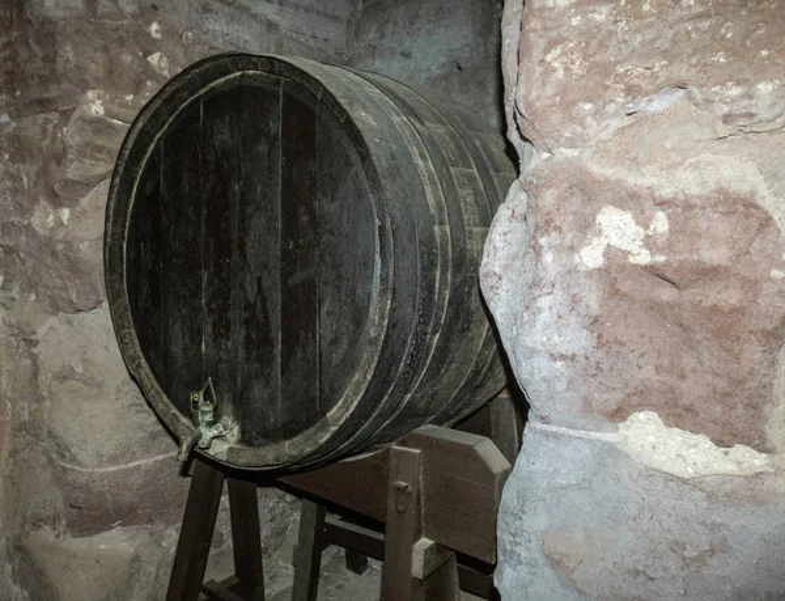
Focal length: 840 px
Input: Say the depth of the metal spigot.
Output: 5.3 feet
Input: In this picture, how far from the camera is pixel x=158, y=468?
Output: 6.7 feet
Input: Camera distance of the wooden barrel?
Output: 4.9 feet
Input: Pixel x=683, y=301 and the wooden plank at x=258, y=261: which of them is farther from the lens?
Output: the wooden plank at x=258, y=261
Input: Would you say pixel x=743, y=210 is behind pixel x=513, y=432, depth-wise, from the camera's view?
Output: nope
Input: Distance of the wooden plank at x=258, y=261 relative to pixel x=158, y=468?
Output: 2.5 feet
